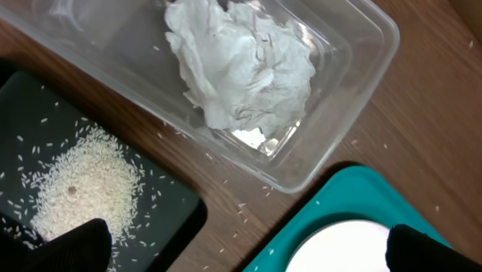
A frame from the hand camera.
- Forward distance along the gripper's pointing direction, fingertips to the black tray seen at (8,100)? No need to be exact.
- 0.22 m
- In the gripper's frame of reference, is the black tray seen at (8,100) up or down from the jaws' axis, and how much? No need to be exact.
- down by 0.03 m
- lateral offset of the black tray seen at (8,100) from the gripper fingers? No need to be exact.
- left by 0.26 m
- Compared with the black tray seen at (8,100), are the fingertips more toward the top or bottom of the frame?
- bottom
